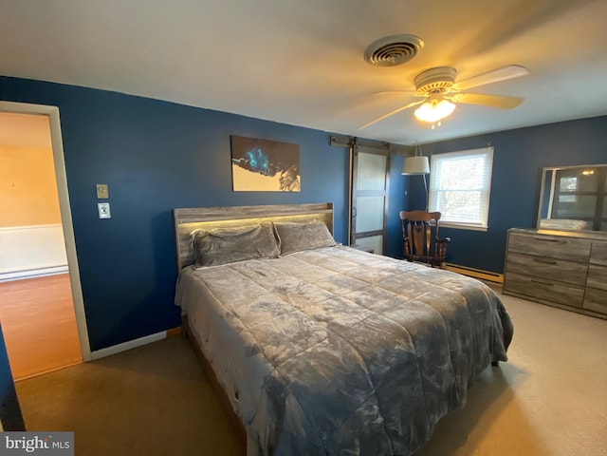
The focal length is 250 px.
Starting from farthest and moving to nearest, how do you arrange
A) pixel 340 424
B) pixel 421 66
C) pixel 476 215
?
1. pixel 476 215
2. pixel 421 66
3. pixel 340 424

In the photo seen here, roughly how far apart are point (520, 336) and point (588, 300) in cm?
108

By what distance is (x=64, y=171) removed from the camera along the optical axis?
191 cm

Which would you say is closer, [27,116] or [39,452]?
[39,452]

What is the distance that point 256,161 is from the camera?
285 cm

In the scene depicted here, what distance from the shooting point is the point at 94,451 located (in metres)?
1.33

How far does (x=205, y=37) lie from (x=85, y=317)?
2.33 metres

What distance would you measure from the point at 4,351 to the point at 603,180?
16.7ft

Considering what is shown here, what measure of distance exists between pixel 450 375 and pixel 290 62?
211cm

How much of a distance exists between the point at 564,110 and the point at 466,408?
3.10 metres

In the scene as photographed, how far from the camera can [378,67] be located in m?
1.68

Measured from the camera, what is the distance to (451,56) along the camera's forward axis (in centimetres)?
153

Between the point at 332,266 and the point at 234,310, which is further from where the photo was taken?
the point at 332,266

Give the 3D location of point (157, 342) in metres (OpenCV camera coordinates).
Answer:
(-1.40, 1.10, 2.36)

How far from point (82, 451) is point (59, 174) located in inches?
72.9

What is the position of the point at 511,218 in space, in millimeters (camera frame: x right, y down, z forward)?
(2925, -127, 3457)

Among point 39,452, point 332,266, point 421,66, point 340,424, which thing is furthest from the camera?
point 332,266

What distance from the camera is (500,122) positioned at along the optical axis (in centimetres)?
303

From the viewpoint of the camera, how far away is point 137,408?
1.62 meters

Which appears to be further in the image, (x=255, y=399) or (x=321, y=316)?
(x=321, y=316)

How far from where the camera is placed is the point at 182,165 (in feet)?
7.93

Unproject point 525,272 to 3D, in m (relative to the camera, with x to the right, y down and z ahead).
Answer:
(2.75, 0.54, 3.04)

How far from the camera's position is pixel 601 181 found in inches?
109
